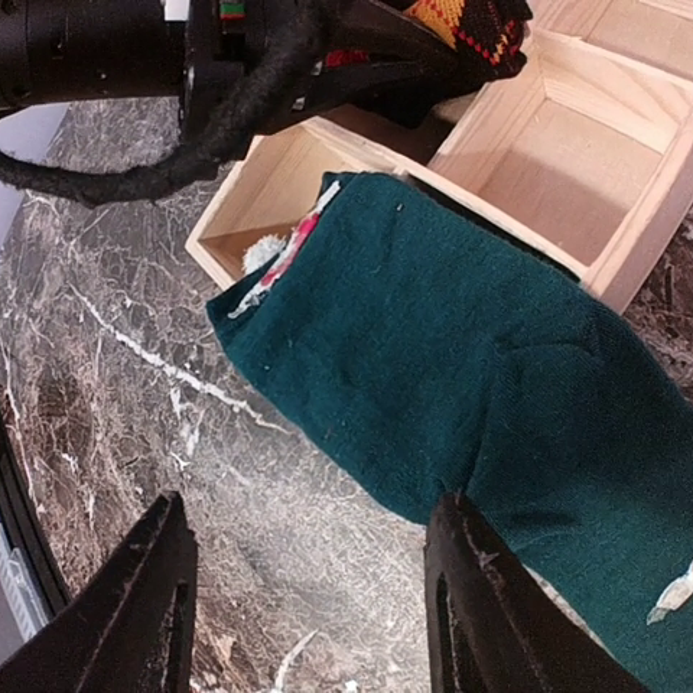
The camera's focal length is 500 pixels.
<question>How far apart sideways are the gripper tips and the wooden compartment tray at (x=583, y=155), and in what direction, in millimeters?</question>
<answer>From here, 109 mm right.</answer>
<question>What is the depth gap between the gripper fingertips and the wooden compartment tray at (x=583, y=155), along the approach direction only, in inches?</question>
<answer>5.3 in forward.</answer>
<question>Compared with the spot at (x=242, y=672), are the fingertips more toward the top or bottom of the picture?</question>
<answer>The fingertips are nearer the top of the picture than the spot at (x=242, y=672).</answer>
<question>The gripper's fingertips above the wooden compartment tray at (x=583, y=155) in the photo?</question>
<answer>No.</answer>
